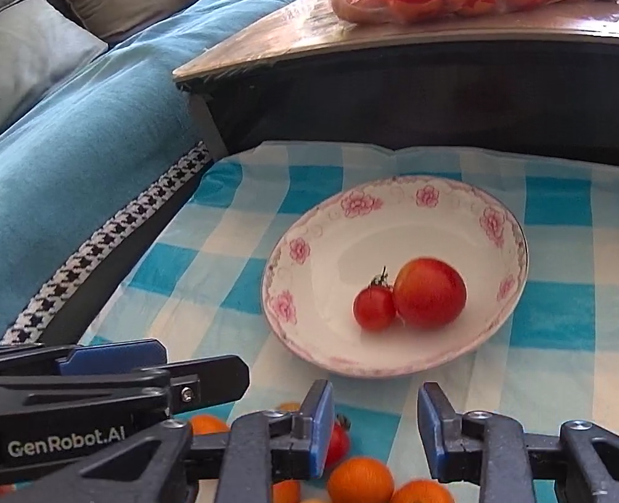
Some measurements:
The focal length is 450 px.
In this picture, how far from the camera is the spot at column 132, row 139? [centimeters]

44.9 cm

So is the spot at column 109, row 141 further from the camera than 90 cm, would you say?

no

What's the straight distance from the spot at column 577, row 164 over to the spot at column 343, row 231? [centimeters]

19.7 cm

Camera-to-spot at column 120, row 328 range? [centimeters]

38.4 cm

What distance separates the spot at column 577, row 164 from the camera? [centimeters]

31.0 cm

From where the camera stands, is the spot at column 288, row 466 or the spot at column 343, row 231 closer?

the spot at column 288, row 466

